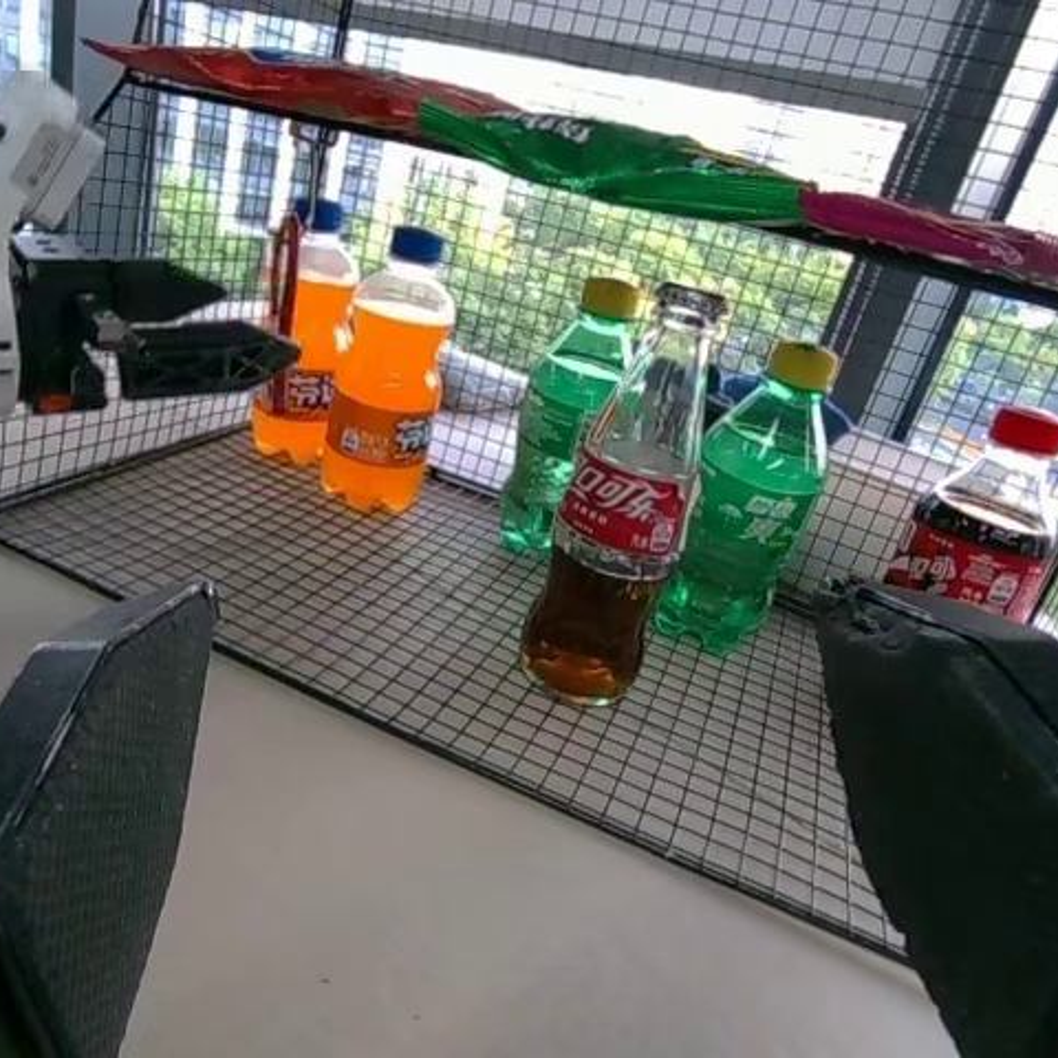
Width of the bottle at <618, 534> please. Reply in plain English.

The real-world width of the bottle at <618, 534> is close to 45 mm.

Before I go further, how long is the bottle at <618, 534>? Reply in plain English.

End to end, the bottle at <618, 534> spans about 176 mm.

